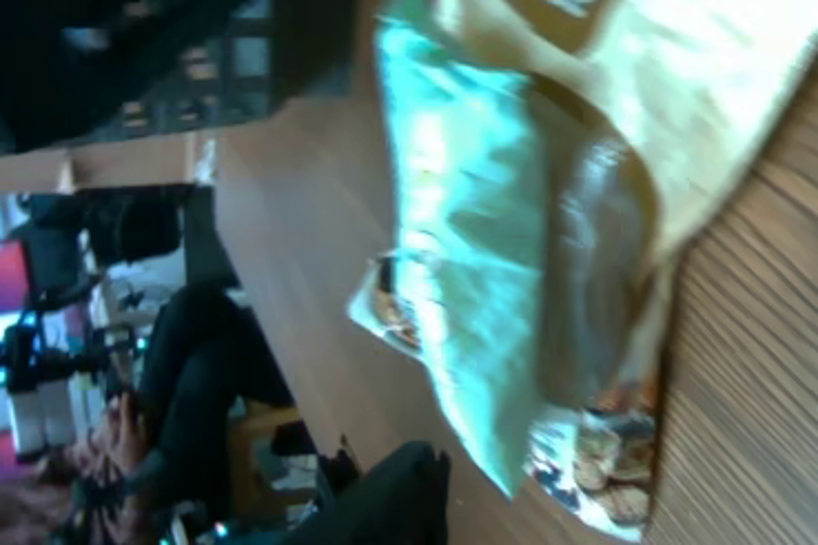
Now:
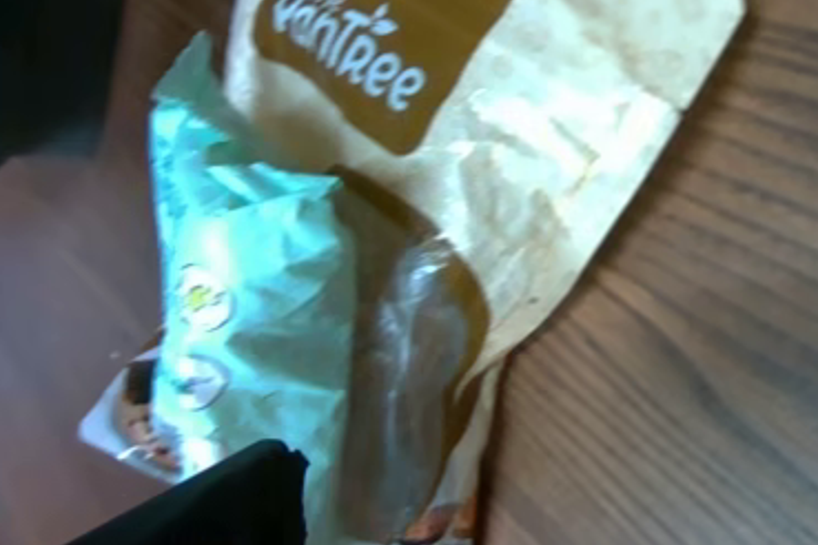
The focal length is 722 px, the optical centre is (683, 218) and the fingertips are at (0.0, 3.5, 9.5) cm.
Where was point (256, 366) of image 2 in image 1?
[470, 242]
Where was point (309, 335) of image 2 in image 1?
[509, 217]
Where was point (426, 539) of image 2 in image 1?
[614, 410]
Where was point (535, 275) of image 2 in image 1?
[701, 167]
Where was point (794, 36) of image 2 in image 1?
out of view
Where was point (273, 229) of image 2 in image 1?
[476, 120]
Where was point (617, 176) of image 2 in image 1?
[772, 62]
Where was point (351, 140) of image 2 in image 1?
[539, 48]
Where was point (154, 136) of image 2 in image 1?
[381, 52]
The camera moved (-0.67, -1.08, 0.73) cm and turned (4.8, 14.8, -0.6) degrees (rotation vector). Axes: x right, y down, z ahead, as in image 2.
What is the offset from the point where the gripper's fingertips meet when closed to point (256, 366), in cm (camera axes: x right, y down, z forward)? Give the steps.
In image 1: (470, 242)
Lens distortion: small
Without the rotation = (470, 242) rotated by (-4.8, -14.8, 0.6) degrees = (242, 306)
Parallax in y = 306 - 366 = -60 px
Pixels from centre = 306 - 218 = 88 px
Depth = (focal length · move down - pixels from centre · move ahead) / parallax = (722 · (-1.08) - 88 · 0.73) / (-60) = (-779.76 - 64.24) / (-60) = -844 / (-60) = 14.1 cm
Right of the camera = (x - centre x) · depth / focal length = (256 - 683) · 14.1 / 722 = -8.3 cm
Down from the camera = (y - centre y) · depth / focal length = (366 - 218) · 14.1 / 722 = 2.9 cm
From the fingertips = (right, down, depth) - fingertips = (-8.3, 2.9, 14.1) - (0.0, 3.5, 9.5) = (-8.3, -0.6, 4.6) cm
If I closed now, would that point be between the fingertips? no
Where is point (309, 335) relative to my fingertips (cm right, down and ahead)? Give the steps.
In image 1: (509, 217)
Lens distortion: small
Without the rotation = (509, 217) rotated by (-4.8, -14.8, 0.6) degrees = (292, 278)
Parallax in y = 278 - 335 = -57 px
Pixels from centre = 278 - 218 = 60 px
Depth = (focal length · move down - pixels from centre · move ahead) / parallax = (722 · (-1.08) - 60 · 0.73) / (-57) = (-779.76 - 43.8) / (-57) = -823.56 / (-57) = 14.4 cm
Right of the camera = (x - centre x) · depth / focal length = (309 - 683) · 14.4 / 722 = -7.5 cm
Down from the camera = (y - centre y) · depth / focal length = (335 - 218) · 14.4 / 722 = 2.3 cm
From the fingertips = (right, down, depth) - fingertips = (-7.5, 2.3, 14.4) - (0.0, 3.5, 9.5) = (-7.5, -1.2, 4.9) cm
If I closed now, would that point be between the fingertips? no
